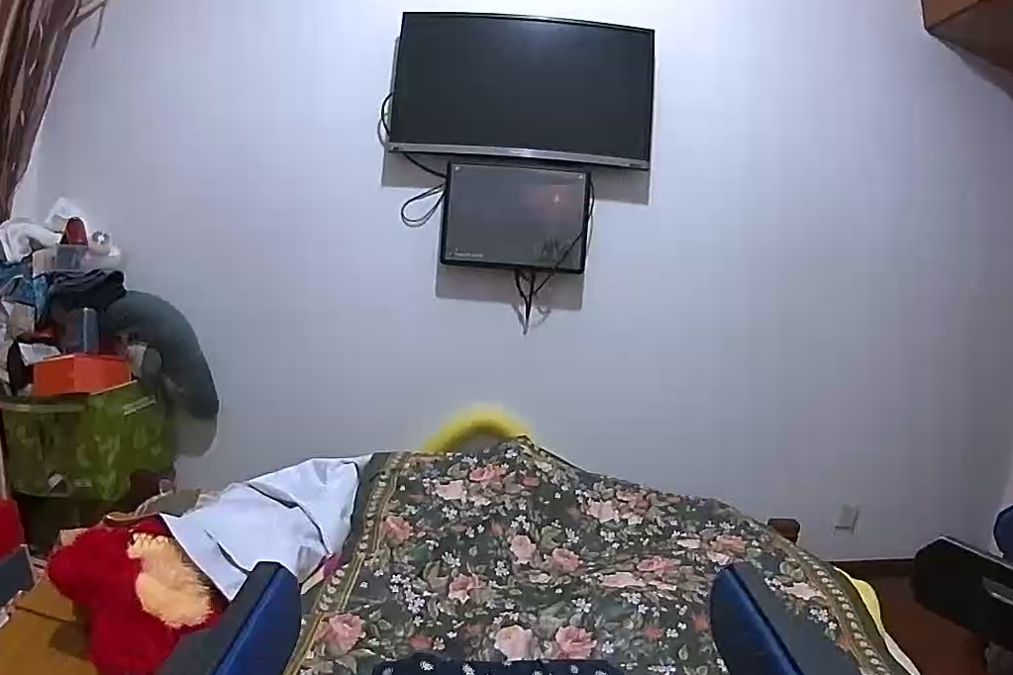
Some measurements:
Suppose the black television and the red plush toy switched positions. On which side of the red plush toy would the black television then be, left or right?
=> Left.
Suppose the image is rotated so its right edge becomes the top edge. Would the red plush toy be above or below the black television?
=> Below.
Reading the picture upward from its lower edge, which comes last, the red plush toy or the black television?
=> The black television.
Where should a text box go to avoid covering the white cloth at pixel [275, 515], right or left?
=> Right.
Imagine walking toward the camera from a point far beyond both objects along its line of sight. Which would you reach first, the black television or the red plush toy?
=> The black television.
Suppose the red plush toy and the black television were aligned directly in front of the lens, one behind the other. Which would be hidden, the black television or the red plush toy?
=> The black television.
